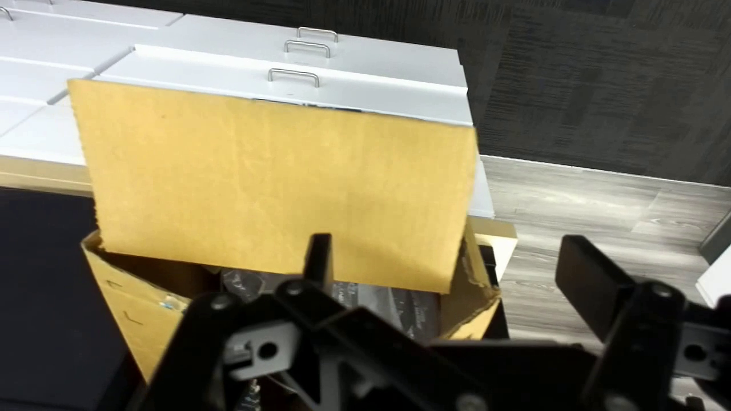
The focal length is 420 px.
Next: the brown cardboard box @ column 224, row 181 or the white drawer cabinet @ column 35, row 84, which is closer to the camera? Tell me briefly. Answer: Going with the brown cardboard box.
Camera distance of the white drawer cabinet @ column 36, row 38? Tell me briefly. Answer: Maybe 93.9 cm.
